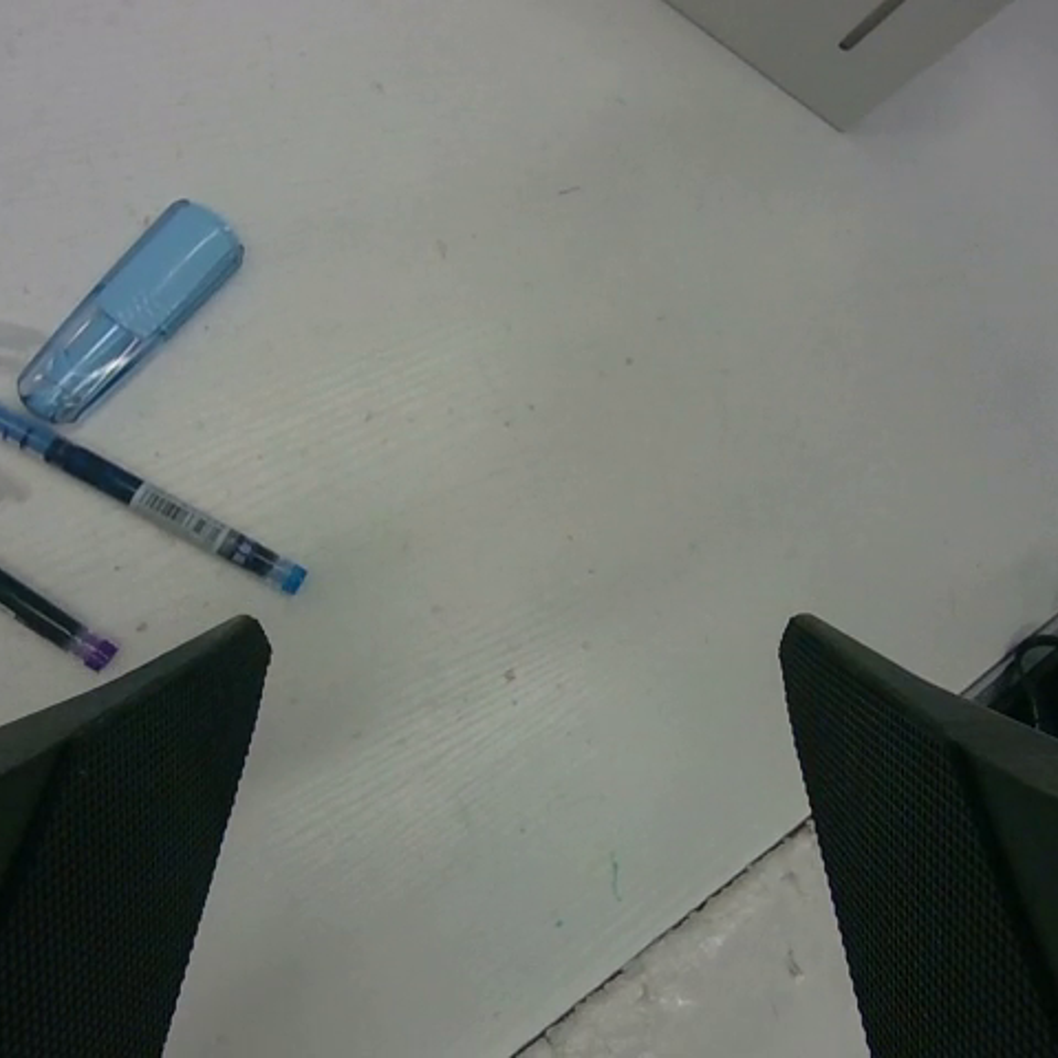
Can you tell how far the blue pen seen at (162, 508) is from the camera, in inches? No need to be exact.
10 inches
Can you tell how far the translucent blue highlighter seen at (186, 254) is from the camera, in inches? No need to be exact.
11 inches
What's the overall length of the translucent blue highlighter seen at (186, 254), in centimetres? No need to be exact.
8 centimetres
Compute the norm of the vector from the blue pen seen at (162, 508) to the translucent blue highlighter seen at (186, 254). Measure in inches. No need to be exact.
3 inches
